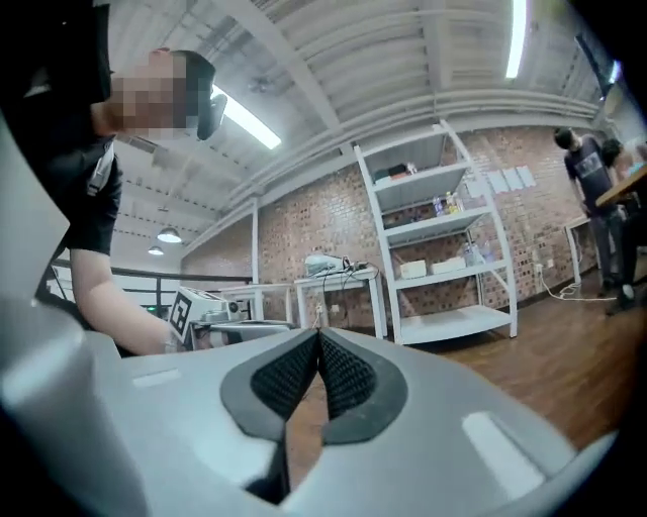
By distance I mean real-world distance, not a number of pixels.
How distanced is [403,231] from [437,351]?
0.93 m

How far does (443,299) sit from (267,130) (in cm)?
259.2

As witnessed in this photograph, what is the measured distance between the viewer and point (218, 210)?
3.56 metres

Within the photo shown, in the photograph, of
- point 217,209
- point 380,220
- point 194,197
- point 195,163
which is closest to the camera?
point 380,220

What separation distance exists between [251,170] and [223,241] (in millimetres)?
1966

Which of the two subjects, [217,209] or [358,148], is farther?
[217,209]

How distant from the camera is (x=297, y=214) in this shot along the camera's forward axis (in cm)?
234.9

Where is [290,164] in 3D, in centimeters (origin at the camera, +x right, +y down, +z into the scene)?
(-49.0, -140.8, 203.5)

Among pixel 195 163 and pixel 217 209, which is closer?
pixel 195 163

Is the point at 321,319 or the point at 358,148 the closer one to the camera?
the point at 358,148

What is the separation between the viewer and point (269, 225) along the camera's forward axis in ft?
8.76

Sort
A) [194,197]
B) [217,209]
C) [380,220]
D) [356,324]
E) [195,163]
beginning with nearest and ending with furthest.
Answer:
[380,220] → [356,324] → [195,163] → [194,197] → [217,209]

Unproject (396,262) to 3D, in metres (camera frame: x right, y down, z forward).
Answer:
(0.802, 0.038, 1.582)

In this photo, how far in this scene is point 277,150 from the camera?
217.2cm

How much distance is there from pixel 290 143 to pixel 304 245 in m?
1.67

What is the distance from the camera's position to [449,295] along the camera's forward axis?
124.4 centimetres

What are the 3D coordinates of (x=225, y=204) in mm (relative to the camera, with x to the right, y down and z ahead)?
(-2467, -1371, 3364)

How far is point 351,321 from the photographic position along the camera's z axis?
1.74 meters

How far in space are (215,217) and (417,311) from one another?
4664 mm

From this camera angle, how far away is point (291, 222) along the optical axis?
7.851 feet

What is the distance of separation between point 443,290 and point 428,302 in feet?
0.64

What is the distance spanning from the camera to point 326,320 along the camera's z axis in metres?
1.90

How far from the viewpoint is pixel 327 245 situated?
202.6 cm
